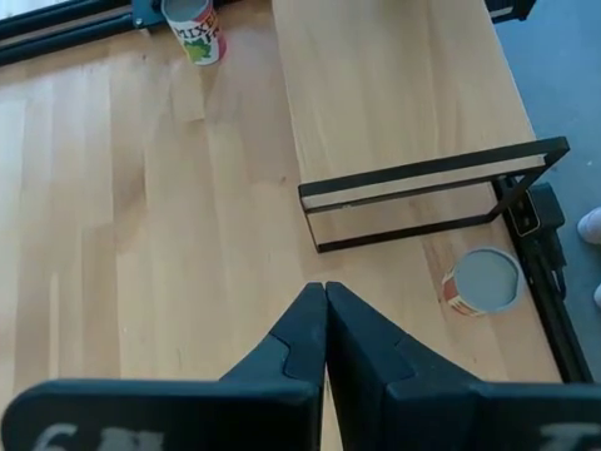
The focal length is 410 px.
From this vantage point, how far off is the shelf at x=405, y=88, in inches? Leave out the unit. Answer: 14.6
Point x=378, y=46 is how far from the shelf at x=405, y=88, in inches? Leave out the unit. Answer: 2.1
Which lies at a shorter distance from the camera: point x=173, y=343 or point x=460, y=297? Answer: point x=460, y=297
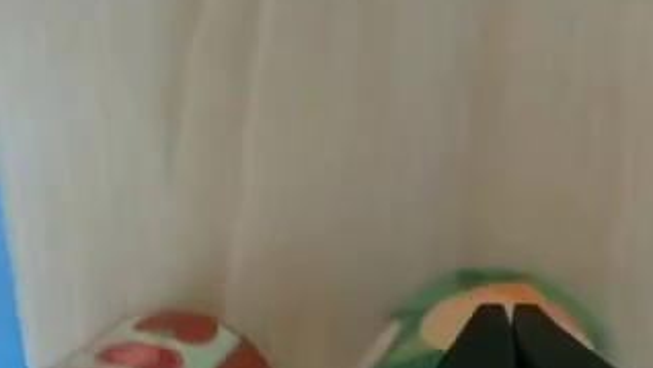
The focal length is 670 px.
From this vantage point, how far off is point x=555, y=107, in inches? Leave out the unit. Answer: 5.6
Point x=569, y=128 is how far from point x=91, y=114, in inches? Leave out the unit. Answer: 4.7
Which lies at a shorter distance from the camera: point x=370, y=62 or point x=257, y=344? Answer: point x=370, y=62
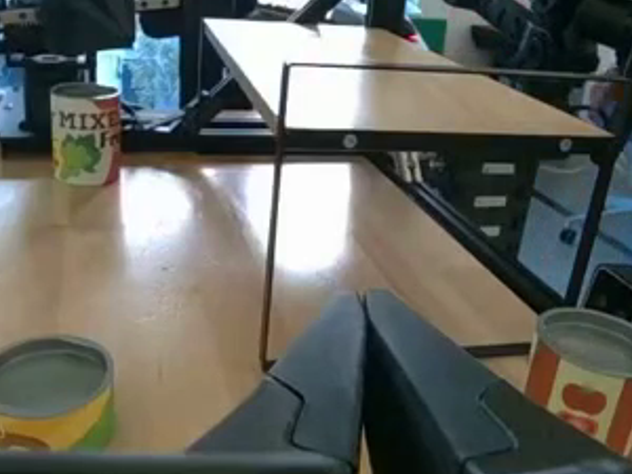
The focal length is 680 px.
From this vantage point, how far off is the can at x=87, y=133, in inches? Leave out the unit. Answer: 24.2
The can at x=87, y=133 is how far from point x=595, y=156, in inches? Leave out the unit. Answer: 17.1
Which lies at a shorter distance from the camera: point x=432, y=435 or point x=146, y=270? Answer: point x=432, y=435
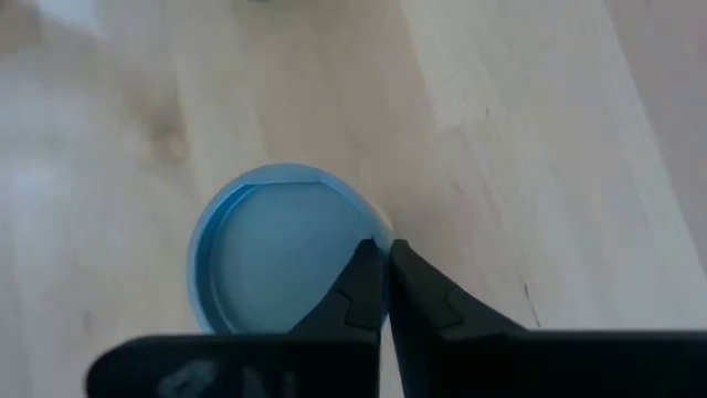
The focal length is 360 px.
From this vantage point, how far off is the small can at x=276, y=260, in inches? Leave out the unit. Answer: 4.7
Point x=410, y=260 is how far from the small can at x=276, y=260, in inches? Leave out the unit. Answer: 2.0
Which lies at a shorter distance from the camera: point x=41, y=292 or point x=457, y=53? Answer: point x=457, y=53
